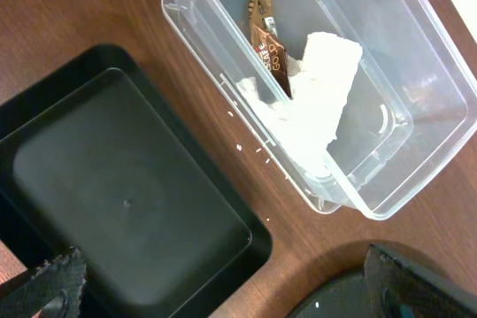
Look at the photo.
Operator: lateral/vertical alignment correction for the white napkin seen at (319, 79)
(A) left: 10.7 cm, up: 0.9 cm
(B) right: 10.7 cm, up: 0.9 cm
Robot: B
Operator: How far does the shallow black bin seen at (120, 194) sit to either side of the jaws?
(A) right: 11.3 cm
(B) left: 11.3 cm
Robot: B
Operator: what sideways move puts the gripper in line with the brown-gold wrapper seen at (270, 52)?
(A) left: 4.6 cm
(B) right: 4.6 cm
Robot: B
Operator: How far to go forward till I'm level with the shallow black bin seen at (120, 194)?
(A) 31.8 cm
(B) 18.7 cm
(C) 53.9 cm
(D) 91.5 cm
Robot: B
Operator: how far do I still have to push forward to be even with the white napkin seen at (319, 79)
(A) 18.9 cm
(B) 26.9 cm
Robot: B
Operator: Moving forward 10 cm along where it's aimed, does the hand stay short of the brown-gold wrapper seen at (270, 52)?
(A) Yes
(B) No
Robot: A
